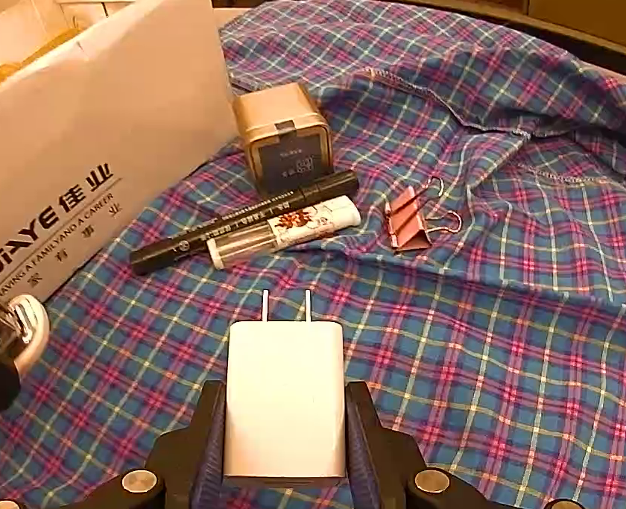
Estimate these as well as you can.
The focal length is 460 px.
the surface at (279, 447) range from camera:
10.2 centimetres
farther from camera (the surface at (186, 387) vs the surface at (232, 460)):
The surface at (186, 387)
depth of the surface at (415, 145):
28.5 centimetres
